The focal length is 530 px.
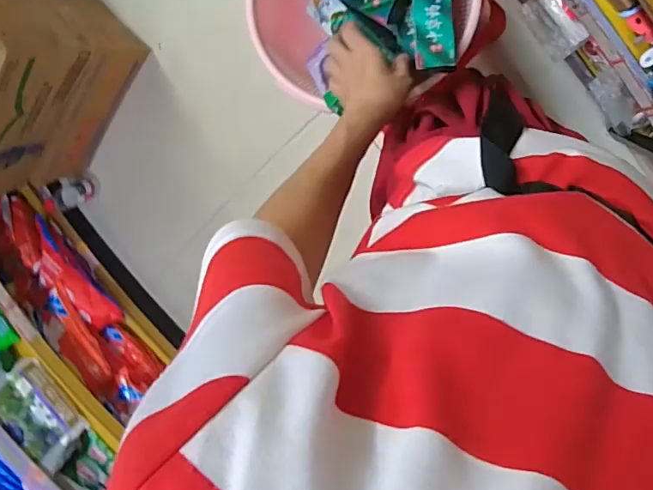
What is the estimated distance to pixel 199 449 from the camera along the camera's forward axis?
0.477ft

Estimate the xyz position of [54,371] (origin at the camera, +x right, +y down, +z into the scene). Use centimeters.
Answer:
(-67.8, 29.7, 113.1)

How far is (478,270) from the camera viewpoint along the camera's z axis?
0.729 feet

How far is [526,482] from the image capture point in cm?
14.4

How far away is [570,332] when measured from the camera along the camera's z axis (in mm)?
195

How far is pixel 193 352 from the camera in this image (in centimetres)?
20.5

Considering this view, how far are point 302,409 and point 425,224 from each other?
0.149 m

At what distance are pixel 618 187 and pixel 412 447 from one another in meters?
0.272

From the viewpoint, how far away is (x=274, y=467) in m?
0.140

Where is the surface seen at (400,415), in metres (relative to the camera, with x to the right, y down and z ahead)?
(0.022, 0.056, 0.167)

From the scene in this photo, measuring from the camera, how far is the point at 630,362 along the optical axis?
7.61 inches

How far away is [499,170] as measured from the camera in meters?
0.337

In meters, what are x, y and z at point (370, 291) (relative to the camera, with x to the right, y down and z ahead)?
(0.019, 0.020, 0.229)

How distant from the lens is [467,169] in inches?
14.01
